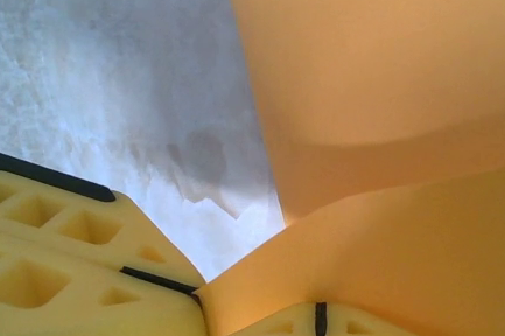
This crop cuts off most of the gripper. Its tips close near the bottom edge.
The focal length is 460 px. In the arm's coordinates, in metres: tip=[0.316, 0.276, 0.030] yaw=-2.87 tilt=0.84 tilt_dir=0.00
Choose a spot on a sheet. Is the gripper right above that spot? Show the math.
Sheet: at (448, 46)
Where the gripper would land: (383, 294)
Error right in the picture ~ 0.013 m
Error up in the picture ~ 0.055 m
Picture right, in the arm's axes = (cos(yaw), sin(yaw)) = (cos(-2.87), sin(-2.87)) = (-0.963, -0.268)
Picture up, in the arm's axes = (-sin(yaw), cos(yaw)) = (0.268, -0.963)
Move = error right * picture right + error up * picture up = 0.013 * (-0.963, -0.268) + 0.055 * (0.268, -0.963) = (0.002, -0.056) m
Goal = tip + move = (0.316, 0.276) + (0.002, -0.056) = (0.318, 0.220) m
Length of the move = sqrt(0.002**2 + (-0.056)**2) = 0.056 m
Lined up (within 0.02 m)? 0.056 >= 0.02, so no
